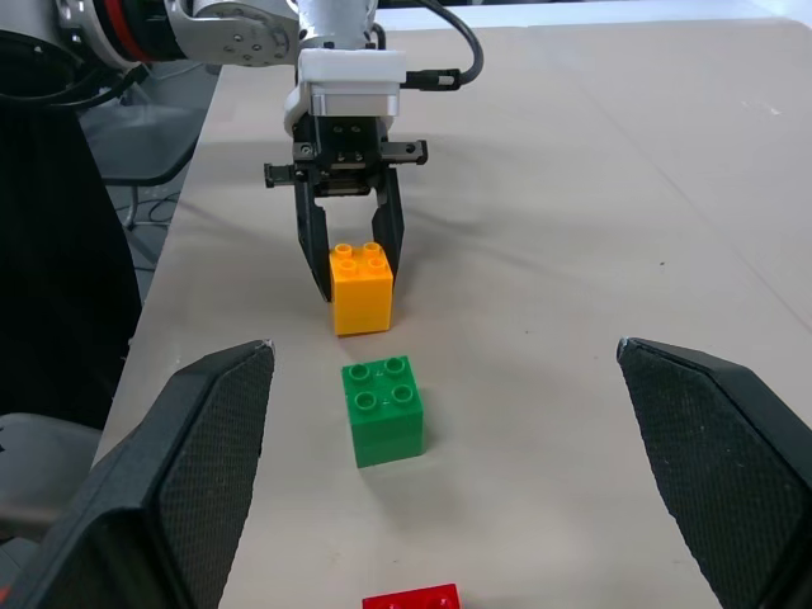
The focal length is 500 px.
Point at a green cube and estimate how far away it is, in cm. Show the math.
Pixel: (385, 406)
Endpoints: (377, 361), (393, 459)
Size in pixels = sqrt((393 - 377)**2 + (459 - 361)**2) = 99 px
Actual size ~ 4.2 cm
Depth = focal length * actual size / size in pixels = 500 * 4.2 / 99 = 21.2 cm
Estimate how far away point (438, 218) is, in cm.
34.7
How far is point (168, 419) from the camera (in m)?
0.07
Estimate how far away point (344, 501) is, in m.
0.21
